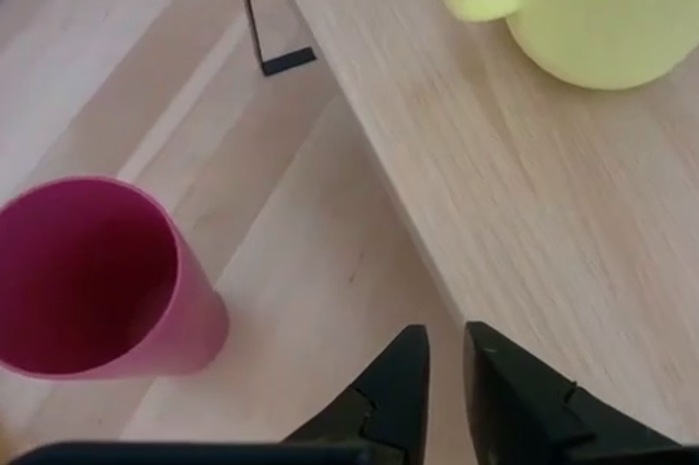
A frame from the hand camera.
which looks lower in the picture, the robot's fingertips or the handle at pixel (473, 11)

the robot's fingertips

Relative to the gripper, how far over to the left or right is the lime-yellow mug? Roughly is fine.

0.07 meters right

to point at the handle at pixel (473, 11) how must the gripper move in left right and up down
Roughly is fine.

0.02 meters right, 0.08 meters up

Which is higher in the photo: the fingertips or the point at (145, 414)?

the fingertips

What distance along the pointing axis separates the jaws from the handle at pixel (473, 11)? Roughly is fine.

0.11 meters

